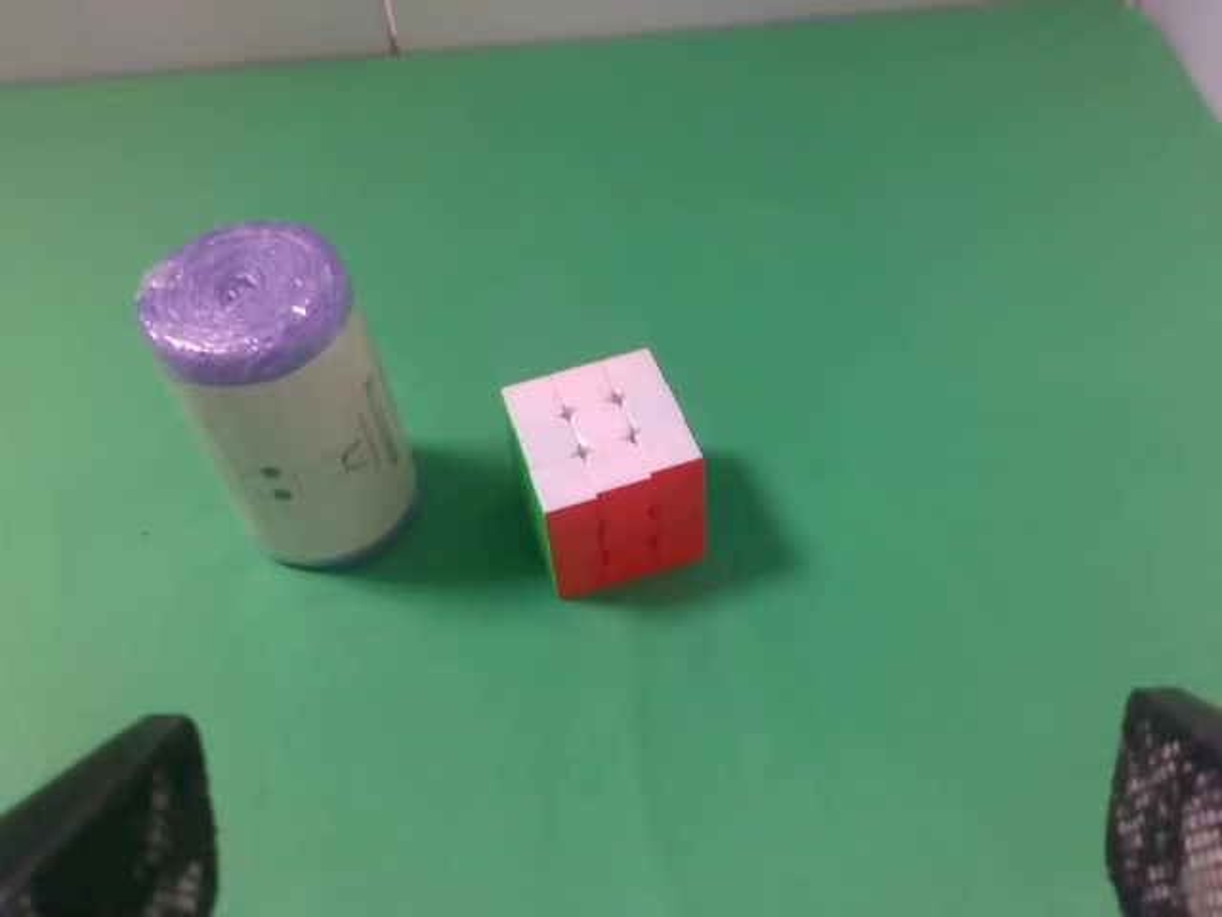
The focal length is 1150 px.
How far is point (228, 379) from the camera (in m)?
0.346
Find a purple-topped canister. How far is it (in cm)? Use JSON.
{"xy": [252, 323], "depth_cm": 34.7}
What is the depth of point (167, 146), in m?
0.606
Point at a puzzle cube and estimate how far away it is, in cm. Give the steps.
Position in the image: (608, 459)
Edge pixels: (581, 368), (645, 576)
Size in pixels = sqrt((645 - 581)^2 + (576 - 368)^2) = 218 px
True size: about 7.9 cm
Distance = focal length * true size / size in pixels = 1150 * 7.9 / 218 = 41.7 cm
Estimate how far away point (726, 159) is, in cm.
58.0
